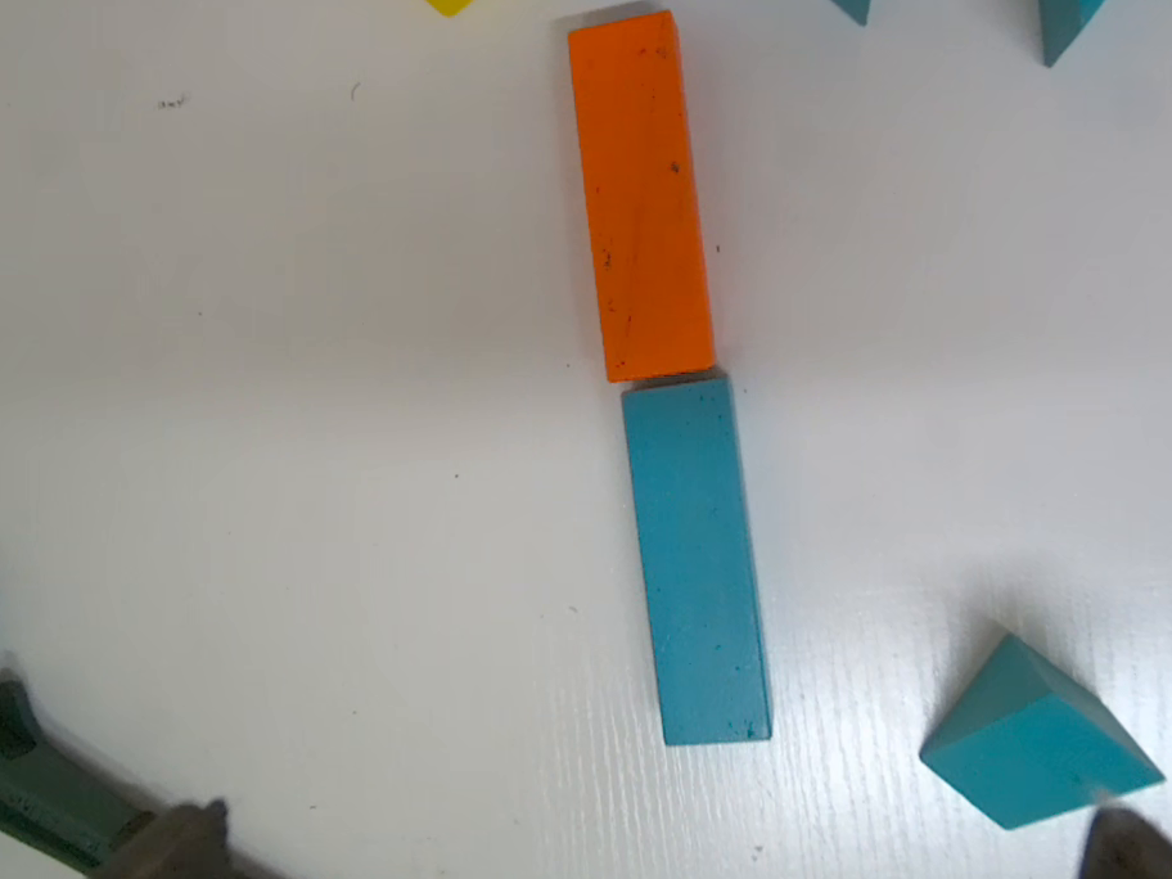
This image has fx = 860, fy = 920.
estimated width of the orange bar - 1.1 in
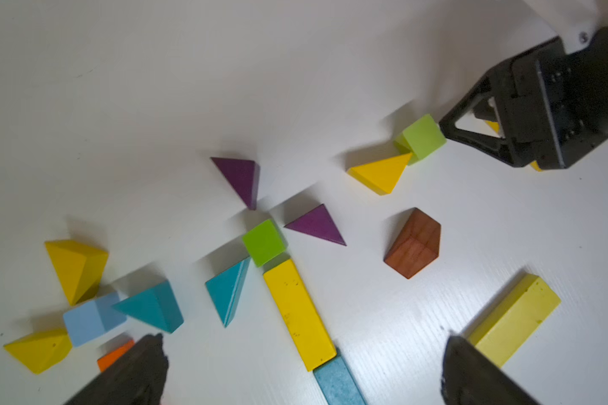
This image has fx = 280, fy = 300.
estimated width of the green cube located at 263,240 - 1.2 in
